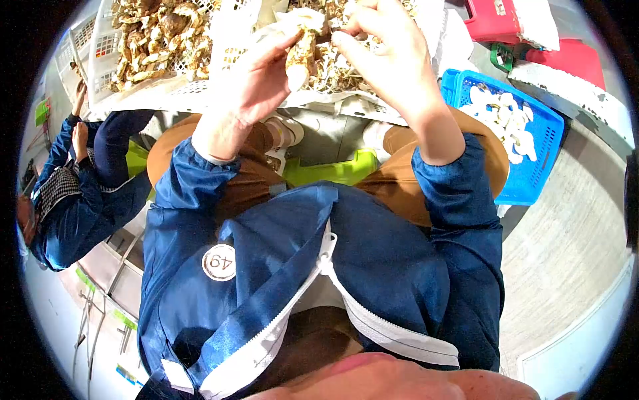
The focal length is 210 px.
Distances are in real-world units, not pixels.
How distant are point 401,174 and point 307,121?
47.3 cm

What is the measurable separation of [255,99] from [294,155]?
0.618 meters

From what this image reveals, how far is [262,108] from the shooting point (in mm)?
209

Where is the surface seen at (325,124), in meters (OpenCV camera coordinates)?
(-0.023, -0.283, 0.721)

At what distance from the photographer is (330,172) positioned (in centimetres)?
71.6

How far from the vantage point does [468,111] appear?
0.481 m

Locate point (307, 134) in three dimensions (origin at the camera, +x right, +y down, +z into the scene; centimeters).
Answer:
(-9.1, -25.8, 75.7)

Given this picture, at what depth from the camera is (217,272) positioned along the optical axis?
12.7 cm

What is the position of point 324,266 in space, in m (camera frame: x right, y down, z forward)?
(-0.004, 0.041, 0.124)

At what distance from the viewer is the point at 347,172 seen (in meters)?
0.692

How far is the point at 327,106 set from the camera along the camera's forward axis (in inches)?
14.87

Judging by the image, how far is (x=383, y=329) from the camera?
9.0 cm

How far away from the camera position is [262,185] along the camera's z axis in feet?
1.283

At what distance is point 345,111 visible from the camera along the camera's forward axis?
15.09 inches
